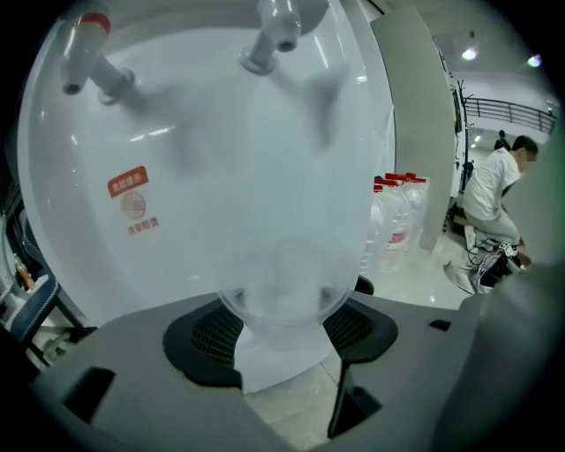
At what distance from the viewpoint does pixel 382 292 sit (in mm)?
506

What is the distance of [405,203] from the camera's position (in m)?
0.482

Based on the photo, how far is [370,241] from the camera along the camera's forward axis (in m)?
0.408

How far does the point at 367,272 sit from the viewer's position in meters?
0.475

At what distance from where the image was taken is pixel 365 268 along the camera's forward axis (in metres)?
0.452

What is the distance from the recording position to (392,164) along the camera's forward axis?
2.559 feet

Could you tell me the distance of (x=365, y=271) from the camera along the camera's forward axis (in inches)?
18.25

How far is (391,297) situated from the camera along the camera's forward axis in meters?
0.471

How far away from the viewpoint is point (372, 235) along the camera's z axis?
402 millimetres
